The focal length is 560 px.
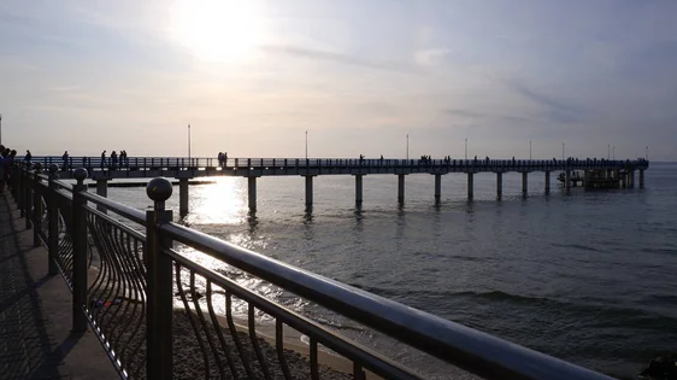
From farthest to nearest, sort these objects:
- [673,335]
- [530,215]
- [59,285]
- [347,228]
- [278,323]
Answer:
1. [530,215]
2. [347,228]
3. [673,335]
4. [59,285]
5. [278,323]

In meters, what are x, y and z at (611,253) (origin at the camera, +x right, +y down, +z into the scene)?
(13.33, 3.12, 27.21)

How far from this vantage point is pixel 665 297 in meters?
18.3

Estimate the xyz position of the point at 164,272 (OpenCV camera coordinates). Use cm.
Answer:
(-87, 41, 278)

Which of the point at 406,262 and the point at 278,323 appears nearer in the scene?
the point at 278,323

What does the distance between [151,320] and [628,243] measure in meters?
33.2

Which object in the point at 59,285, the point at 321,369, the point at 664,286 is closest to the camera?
the point at 59,285

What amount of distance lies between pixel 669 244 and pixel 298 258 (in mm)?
21418

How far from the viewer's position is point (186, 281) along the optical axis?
17.4 meters

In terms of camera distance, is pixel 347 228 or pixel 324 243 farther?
pixel 347 228

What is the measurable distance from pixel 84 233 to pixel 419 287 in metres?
14.8

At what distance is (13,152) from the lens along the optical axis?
77.7 ft

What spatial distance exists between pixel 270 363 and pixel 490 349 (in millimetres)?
8477

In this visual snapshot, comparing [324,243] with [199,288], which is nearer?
[199,288]

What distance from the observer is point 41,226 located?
30.0 ft

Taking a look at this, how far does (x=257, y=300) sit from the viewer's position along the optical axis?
1852 millimetres

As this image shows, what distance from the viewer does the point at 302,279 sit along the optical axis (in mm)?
1547

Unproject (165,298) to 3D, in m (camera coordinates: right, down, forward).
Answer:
(-0.87, 0.55, 2.79)

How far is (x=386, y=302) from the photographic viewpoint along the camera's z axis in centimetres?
128

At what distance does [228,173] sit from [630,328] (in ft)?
121

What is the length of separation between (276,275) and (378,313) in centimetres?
49

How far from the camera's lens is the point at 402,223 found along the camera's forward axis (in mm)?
40193

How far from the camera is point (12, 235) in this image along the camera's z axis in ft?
35.5
